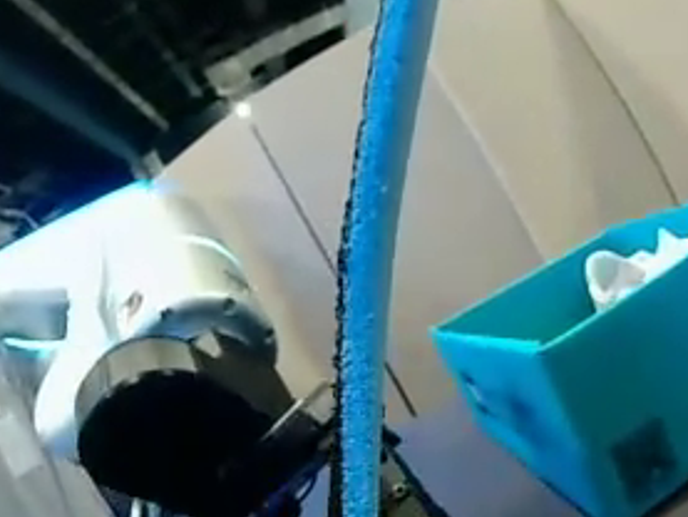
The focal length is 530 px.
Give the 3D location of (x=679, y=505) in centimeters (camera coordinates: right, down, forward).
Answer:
(21.9, 15.1, 26.0)

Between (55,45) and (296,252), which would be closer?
(296,252)

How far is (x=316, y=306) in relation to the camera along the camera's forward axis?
1.94 meters

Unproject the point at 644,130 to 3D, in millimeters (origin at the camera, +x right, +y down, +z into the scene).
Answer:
(1243, -592, 1912)

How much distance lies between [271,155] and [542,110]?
1036 mm

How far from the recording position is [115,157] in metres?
5.66

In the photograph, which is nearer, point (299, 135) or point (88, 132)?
point (299, 135)

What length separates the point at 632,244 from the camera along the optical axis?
0.60m

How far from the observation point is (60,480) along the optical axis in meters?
0.79

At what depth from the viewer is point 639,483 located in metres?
0.27

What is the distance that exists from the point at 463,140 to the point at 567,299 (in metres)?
1.23

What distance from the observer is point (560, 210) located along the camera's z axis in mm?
1762

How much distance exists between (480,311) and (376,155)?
594 mm

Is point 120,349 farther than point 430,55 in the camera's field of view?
No

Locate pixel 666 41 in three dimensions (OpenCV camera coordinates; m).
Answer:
(1.315, -0.983, 1.769)

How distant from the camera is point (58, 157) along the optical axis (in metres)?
5.22

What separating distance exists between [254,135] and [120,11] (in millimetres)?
3504

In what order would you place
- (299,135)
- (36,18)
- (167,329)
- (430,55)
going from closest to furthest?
(167,329)
(430,55)
(299,135)
(36,18)

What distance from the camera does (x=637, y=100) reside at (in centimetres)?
190.0

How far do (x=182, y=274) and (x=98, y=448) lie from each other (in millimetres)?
128

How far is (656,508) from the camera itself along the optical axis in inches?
10.71

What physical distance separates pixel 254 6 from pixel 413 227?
441.6cm

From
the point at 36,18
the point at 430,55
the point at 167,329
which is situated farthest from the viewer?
the point at 36,18
